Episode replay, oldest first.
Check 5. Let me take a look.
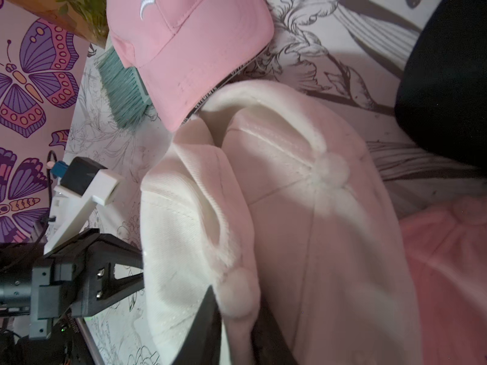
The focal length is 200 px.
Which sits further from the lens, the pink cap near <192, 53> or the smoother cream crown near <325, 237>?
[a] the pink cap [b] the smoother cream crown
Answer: [a]
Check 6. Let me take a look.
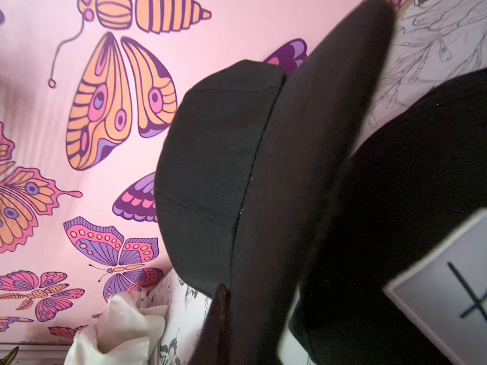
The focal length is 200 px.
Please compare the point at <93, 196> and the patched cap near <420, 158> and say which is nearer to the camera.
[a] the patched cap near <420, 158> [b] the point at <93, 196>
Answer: [a]
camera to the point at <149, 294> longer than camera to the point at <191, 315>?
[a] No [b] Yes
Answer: [b]
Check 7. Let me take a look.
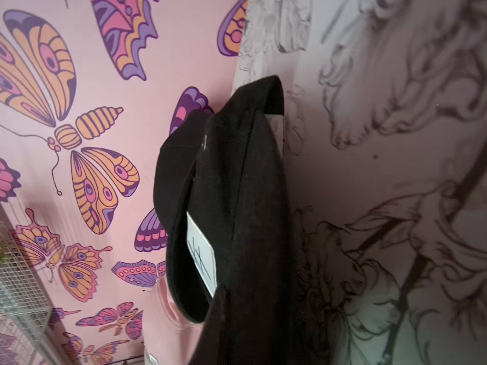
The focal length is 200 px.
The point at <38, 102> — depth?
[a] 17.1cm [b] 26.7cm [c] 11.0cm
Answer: [b]
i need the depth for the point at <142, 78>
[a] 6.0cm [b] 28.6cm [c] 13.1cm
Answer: [b]
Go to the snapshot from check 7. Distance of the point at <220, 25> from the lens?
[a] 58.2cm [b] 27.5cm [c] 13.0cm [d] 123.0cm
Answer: [b]
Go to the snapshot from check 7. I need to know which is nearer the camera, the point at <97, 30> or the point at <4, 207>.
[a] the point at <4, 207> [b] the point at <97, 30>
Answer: [b]
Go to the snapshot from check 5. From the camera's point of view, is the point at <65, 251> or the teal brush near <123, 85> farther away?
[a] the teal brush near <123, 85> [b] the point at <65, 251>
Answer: [a]
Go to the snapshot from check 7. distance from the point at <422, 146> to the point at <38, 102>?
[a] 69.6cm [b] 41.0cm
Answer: [b]
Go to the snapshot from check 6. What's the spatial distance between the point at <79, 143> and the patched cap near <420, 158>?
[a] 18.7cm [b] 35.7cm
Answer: [b]
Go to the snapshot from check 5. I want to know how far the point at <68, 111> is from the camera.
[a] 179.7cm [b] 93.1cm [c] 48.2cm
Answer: [c]
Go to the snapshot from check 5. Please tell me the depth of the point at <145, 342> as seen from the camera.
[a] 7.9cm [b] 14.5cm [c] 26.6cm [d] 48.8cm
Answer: [c]
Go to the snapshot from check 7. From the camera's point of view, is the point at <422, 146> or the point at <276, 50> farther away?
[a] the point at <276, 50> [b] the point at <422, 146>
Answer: [a]
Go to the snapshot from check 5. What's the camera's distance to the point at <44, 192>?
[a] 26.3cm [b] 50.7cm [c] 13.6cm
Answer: [b]
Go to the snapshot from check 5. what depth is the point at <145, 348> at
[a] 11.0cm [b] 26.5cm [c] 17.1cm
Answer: [b]
